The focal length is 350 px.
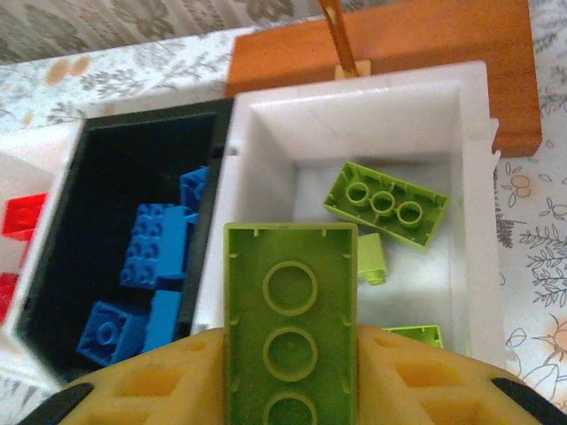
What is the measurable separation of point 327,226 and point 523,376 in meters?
0.157

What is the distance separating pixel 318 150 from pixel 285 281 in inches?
5.63

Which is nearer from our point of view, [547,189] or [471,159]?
[471,159]

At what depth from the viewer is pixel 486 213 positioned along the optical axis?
126 mm

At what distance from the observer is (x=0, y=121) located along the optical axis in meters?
0.437

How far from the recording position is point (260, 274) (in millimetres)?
85

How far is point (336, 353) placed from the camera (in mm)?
83

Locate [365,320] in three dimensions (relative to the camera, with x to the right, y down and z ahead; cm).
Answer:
(4.6, 6.3, 20.1)

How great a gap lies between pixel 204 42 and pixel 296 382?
13.38 inches

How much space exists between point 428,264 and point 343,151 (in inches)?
3.26

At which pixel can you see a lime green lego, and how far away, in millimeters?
(291, 320), 85 millimeters

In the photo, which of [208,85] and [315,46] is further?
[208,85]

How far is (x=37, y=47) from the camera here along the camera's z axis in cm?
45.6

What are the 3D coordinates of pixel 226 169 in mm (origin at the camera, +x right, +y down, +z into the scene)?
(-30, -22, 176)

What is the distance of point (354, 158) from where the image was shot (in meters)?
0.219

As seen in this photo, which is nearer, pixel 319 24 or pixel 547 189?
pixel 547 189

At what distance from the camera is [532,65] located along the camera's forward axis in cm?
19.6

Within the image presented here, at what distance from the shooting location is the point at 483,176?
0.427 ft
